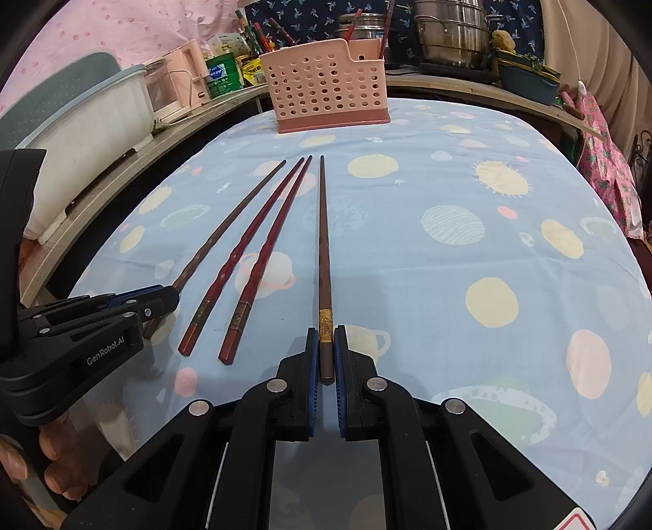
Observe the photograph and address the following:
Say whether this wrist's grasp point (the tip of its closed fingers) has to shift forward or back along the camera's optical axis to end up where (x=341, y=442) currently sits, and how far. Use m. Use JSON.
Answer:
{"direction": "back", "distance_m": 0.034}

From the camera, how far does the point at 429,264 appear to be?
0.493ft

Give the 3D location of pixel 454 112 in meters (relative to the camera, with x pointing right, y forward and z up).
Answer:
(0.239, 0.360, 0.304)

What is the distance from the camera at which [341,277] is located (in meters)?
0.156

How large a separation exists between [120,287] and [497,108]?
91.1 cm

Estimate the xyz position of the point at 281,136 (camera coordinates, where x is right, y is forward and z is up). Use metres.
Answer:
(-0.074, 0.358, 0.220)

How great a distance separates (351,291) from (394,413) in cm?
9.1

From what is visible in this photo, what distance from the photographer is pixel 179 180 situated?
0.331 metres

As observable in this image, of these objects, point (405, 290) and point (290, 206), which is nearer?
point (405, 290)

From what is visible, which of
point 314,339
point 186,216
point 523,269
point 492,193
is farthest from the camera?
point 186,216

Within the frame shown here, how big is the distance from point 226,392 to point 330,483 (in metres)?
0.072

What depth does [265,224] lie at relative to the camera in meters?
0.205

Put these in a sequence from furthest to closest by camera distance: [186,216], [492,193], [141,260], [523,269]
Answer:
1. [186,216]
2. [141,260]
3. [492,193]
4. [523,269]

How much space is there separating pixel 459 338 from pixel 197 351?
0.152m

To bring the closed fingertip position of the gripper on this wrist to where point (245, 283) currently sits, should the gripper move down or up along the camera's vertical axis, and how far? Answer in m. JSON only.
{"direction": "up", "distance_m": 0.030}

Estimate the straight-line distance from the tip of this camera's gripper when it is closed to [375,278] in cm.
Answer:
4.9

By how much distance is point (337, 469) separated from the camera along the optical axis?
8.7 centimetres

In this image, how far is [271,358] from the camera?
128mm

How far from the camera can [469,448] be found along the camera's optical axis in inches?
1.79

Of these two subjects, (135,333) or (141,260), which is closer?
(135,333)

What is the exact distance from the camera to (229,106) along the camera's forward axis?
18.16 inches

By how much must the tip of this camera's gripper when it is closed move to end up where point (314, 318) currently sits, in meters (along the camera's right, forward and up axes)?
(-0.008, 0.011, 0.012)

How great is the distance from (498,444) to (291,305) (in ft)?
0.417

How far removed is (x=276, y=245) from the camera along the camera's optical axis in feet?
0.605

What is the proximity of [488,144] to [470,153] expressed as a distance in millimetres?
58

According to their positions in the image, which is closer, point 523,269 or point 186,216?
point 523,269

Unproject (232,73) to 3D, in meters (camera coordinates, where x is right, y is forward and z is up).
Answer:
(-0.326, 0.616, 0.686)
